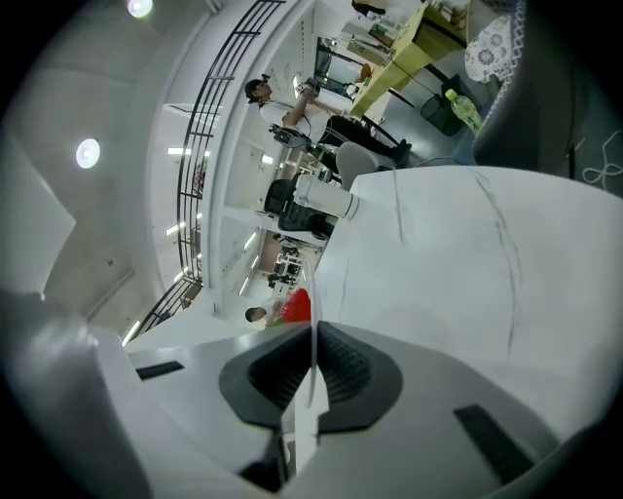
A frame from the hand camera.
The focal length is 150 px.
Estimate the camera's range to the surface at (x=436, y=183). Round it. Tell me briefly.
It's 16cm away.
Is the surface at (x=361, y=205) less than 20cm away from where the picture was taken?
No.
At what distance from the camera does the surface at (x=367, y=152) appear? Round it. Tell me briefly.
Roughly 69cm.
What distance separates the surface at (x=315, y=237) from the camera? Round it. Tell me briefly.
About 295cm from the camera.
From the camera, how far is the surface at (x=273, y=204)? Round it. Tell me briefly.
The depth is 112cm.
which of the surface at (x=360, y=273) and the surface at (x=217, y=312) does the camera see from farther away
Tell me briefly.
My answer is the surface at (x=217, y=312).
